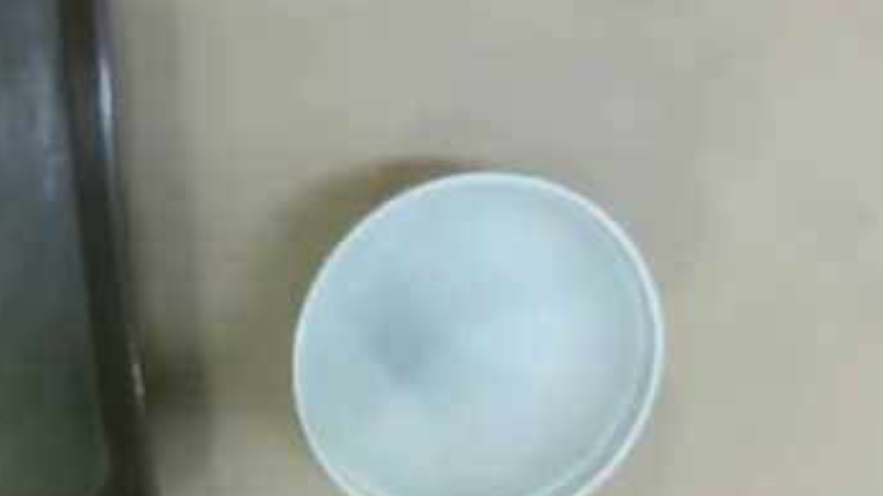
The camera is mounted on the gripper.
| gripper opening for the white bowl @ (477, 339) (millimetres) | 120 |
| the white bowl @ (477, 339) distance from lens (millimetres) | 301 |
